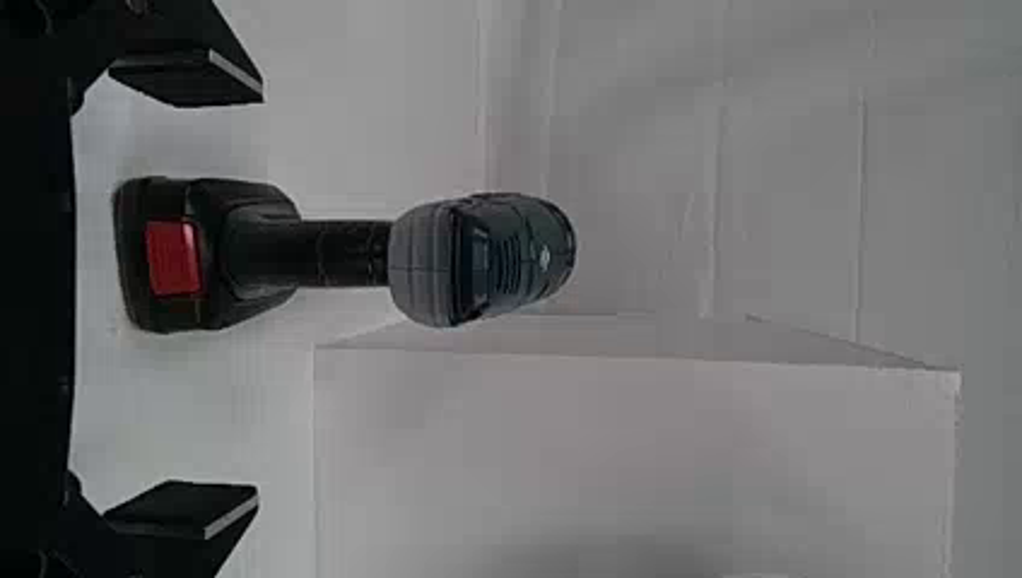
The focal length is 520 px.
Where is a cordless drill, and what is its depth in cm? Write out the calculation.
Pixel: (222, 251)
Edge pixels: (119, 255), (574, 255)
Size in pixels = 574 - 119 = 455 px
True size ~ 18.6 cm
Depth = focal length * true size / size in pixels = 520 * 18.6 / 455 = 21.3 cm
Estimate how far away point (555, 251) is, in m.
0.212
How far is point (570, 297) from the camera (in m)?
0.904
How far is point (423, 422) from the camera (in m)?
0.347
